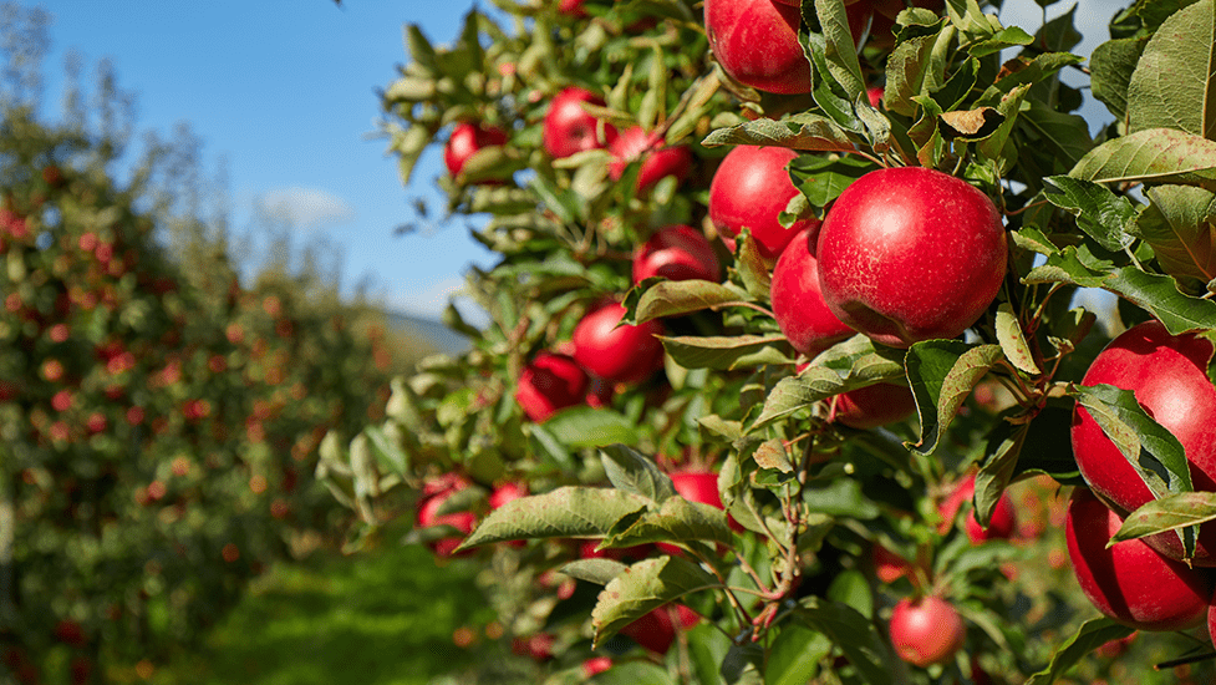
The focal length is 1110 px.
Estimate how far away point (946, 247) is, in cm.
35.0
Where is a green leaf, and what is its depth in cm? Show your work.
Pixel: (558, 516)
Edge pixels: (459, 546), (654, 502)
Apparent span = sqrt((654 - 459)^2 + (546 - 502)^2) = 200 px
Real span ≈ 8.0 cm
Distance = focal length * real span / apparent span = 1110 * 8.0 / 200 = 44.4 cm
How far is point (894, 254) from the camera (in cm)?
34.8
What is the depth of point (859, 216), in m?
0.36
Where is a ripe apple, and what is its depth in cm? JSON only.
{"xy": [1204, 444], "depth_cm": 32.6}
